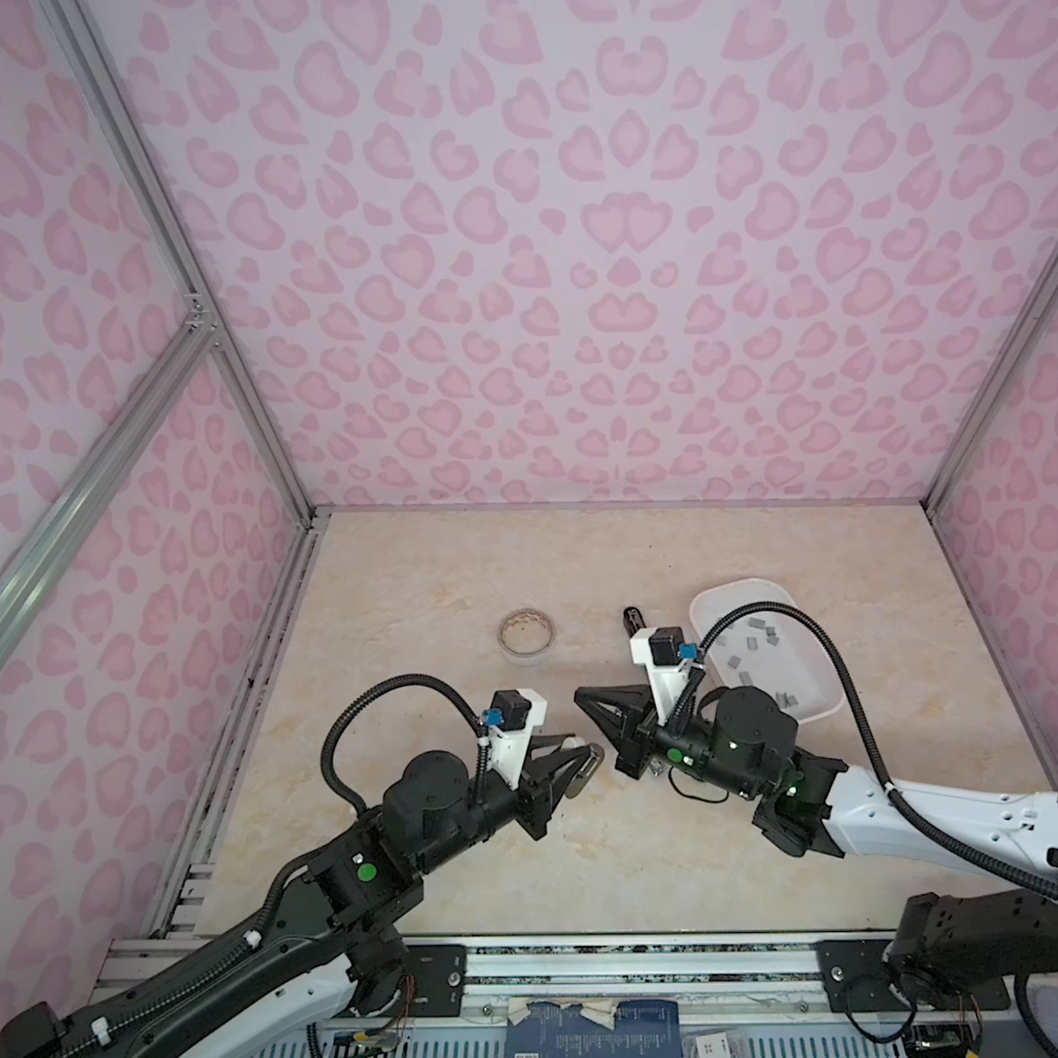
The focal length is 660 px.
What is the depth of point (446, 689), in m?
0.597
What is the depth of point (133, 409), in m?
0.800
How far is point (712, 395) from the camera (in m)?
1.094
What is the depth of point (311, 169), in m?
0.836
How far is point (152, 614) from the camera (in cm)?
87.0
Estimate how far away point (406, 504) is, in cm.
126.7
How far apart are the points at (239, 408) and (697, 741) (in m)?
0.891
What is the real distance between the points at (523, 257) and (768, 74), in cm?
36.7
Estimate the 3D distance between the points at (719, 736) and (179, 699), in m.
0.760
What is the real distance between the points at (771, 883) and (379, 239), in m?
0.985
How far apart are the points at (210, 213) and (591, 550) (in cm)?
73.2
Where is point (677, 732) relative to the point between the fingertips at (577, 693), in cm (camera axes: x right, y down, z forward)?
9.7, 1.9, -9.1
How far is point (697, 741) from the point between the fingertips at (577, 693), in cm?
14.5
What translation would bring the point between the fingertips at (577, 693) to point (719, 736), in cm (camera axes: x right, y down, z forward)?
12.9, 1.3, -13.2
